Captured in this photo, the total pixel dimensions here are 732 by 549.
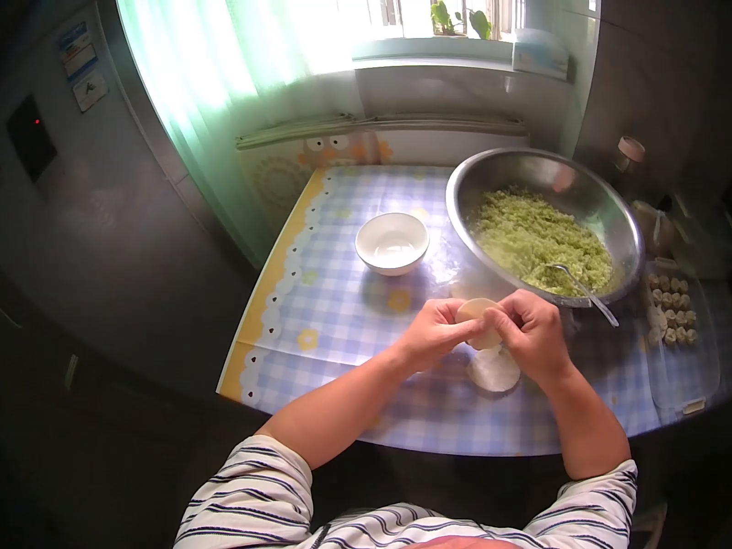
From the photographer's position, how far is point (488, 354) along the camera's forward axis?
0.349 m

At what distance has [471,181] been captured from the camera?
45.3cm

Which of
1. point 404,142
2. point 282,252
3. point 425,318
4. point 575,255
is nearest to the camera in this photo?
point 425,318

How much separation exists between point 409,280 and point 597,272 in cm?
32.9

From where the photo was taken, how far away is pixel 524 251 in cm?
41.4

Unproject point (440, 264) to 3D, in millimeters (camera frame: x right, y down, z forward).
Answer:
(113, -15, 413)

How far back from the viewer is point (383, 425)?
326mm

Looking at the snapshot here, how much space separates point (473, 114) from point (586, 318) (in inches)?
19.03

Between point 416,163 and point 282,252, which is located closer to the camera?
point 282,252

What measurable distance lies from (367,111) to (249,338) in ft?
1.829

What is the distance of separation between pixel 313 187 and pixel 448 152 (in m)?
0.325

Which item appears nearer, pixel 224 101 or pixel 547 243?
pixel 547 243

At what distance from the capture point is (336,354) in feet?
1.286

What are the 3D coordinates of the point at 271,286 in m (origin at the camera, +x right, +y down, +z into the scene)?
(-0.171, 0.022, 0.485)

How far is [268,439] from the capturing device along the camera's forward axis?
0.269 m

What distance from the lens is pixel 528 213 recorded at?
0.457m

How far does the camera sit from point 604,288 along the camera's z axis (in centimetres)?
32.8

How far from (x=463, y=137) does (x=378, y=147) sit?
20.1 cm

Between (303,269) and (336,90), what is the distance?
0.440 m

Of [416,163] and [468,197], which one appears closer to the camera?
[468,197]

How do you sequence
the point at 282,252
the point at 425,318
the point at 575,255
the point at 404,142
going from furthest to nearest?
1. the point at 404,142
2. the point at 282,252
3. the point at 575,255
4. the point at 425,318

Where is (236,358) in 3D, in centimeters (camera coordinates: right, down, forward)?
(-21.4, 13.8, 41.3)

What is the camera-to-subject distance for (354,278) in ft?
1.523
